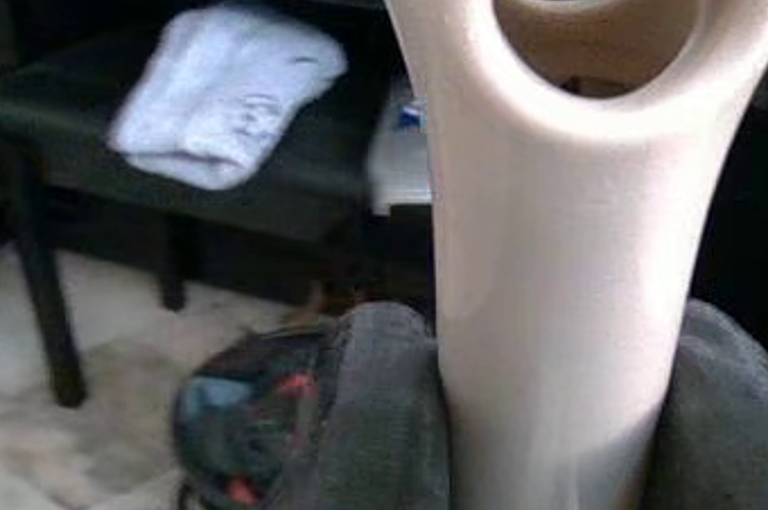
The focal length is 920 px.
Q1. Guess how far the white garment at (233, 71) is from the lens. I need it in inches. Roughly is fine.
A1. Estimated at 36 in.

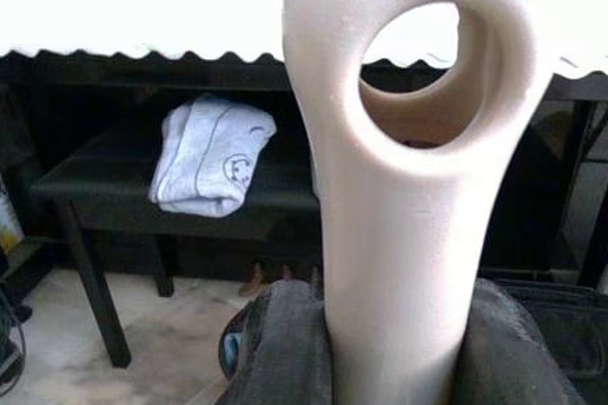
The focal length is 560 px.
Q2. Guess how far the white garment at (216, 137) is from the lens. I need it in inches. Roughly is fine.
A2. Estimated at 35 in.

